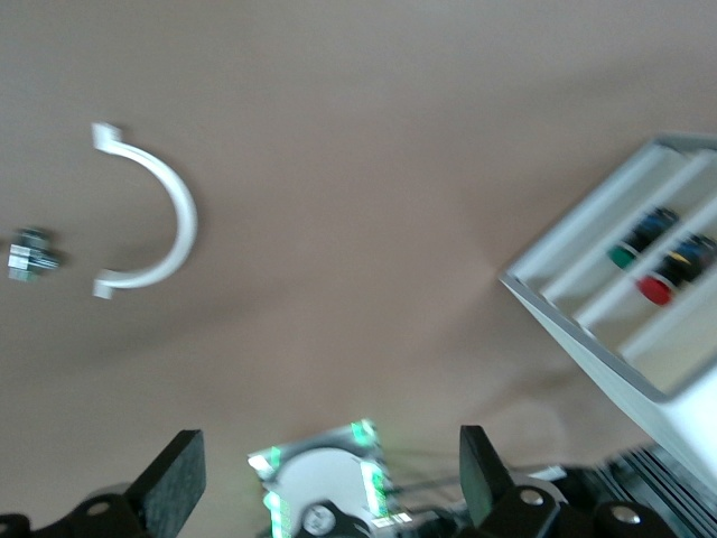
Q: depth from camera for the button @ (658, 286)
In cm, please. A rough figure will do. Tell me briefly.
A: The range from the camera to the button @ (658, 286) is 44 centimeters.
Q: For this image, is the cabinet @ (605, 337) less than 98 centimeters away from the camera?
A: Yep.
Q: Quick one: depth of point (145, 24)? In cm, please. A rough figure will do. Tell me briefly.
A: Measured from the camera, point (145, 24) is 42 centimeters away.
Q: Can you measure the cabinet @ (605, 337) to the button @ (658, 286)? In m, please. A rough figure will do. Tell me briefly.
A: Between the cabinet @ (605, 337) and the button @ (658, 286), the distance is 0.07 meters.
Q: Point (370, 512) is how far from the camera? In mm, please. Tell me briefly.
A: From the lens, point (370, 512) is about 628 millimeters away.
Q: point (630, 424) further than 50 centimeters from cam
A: Yep.
